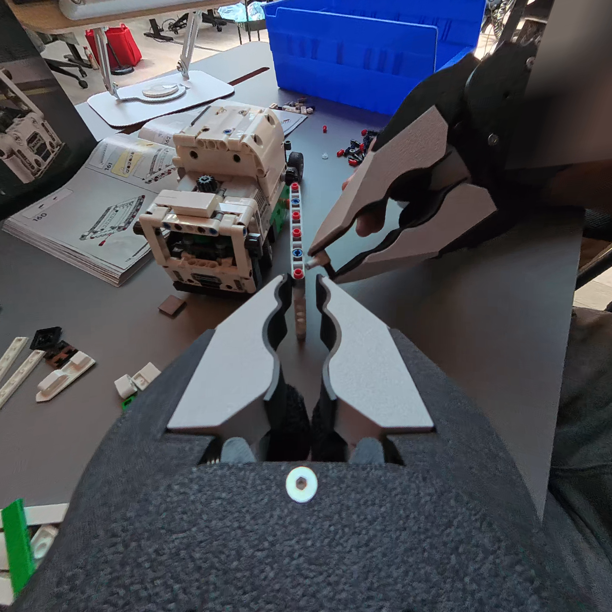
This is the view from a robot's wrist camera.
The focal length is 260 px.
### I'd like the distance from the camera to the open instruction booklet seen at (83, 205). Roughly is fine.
11 inches

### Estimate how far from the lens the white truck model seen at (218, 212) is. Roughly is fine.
7 inches

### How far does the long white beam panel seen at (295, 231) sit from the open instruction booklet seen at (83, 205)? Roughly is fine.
11 inches

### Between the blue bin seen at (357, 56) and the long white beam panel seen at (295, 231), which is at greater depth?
the blue bin

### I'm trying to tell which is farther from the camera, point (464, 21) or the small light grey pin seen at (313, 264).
point (464, 21)

